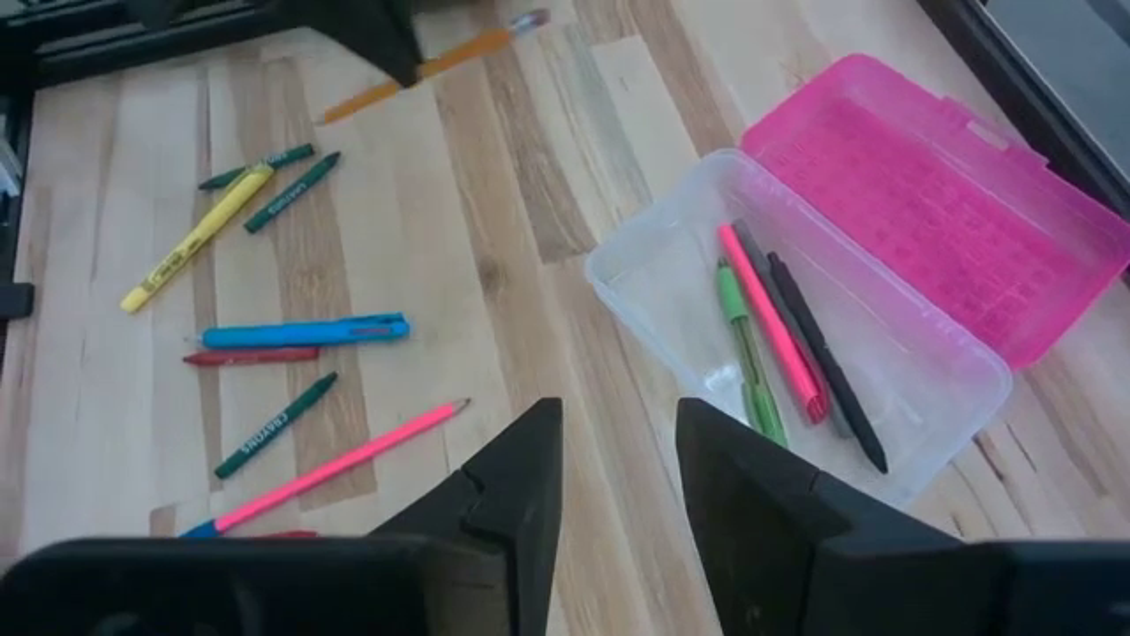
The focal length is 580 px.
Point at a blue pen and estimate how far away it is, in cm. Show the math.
Position in the image: (385, 325)
Edges: (200, 342), (408, 325)
Apparent size = √((408 - 200)² + (342 - 325)²) = 209 px
Real size ≈ 13.4 cm
Distance = focal length · real size / apparent size = 580 · 13.4 / 209 = 37.2 cm
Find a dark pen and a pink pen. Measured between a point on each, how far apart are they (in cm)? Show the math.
Dark pen: at (790, 292), depth ≈ 35.5 cm
Pink pen: at (798, 377), depth ≈ 33.2 cm
Offset in the image plane ≈ 5.1 cm
Depth offset = 35.5 - 33.2 = 2.3 cm
Distance = √(offset in the image plane² + depth offset²) = √(5.1² + 2.3²) = 5.6 cm
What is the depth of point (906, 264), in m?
0.371
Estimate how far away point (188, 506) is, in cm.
33.5
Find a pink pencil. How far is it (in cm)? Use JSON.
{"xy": [429, 421], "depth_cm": 34.5}
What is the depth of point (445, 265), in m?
0.390
